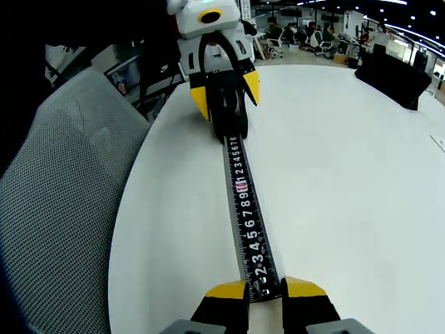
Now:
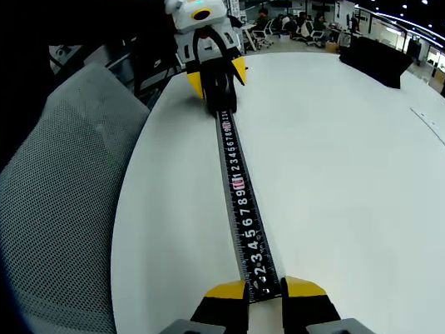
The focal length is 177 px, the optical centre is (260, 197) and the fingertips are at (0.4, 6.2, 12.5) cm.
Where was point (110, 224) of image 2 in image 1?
[108, 238]
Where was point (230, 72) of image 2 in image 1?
[241, 90]
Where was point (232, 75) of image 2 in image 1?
[243, 93]
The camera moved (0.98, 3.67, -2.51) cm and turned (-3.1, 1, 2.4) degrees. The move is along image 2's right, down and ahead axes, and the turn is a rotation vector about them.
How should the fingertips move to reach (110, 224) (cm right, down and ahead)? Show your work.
Same point in image 1: (108, 238)
Lens distortion: too large to triangulate
Estimated depth ≈ 17.9 cm
Right of the camera ≈ -21.2 cm
Down from the camera ≈ 3.8 cm
From the fingertips = (right, down, depth) - fingertips = (-21.2, 3.8, 17.9) - (0.4, 6.2, 12.5) = (-21.6, -2.4, 5.4) cm
Between the fingers? no
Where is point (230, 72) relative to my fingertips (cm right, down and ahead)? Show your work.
Same point in image 1: (241, 90)
Lens distortion: too large to triangulate
Estimated depth ≈ 20.9 cm
Right of the camera ≈ -4.3 cm
Down from the camera ≈ -18.1 cm
From the fingertips = (right, down, depth) - fingertips = (-4.3, -18.1, 20.9) - (0.4, 6.2, 12.5) = (-4.7, -24.3, 8.4) cm
Between the fingers? no
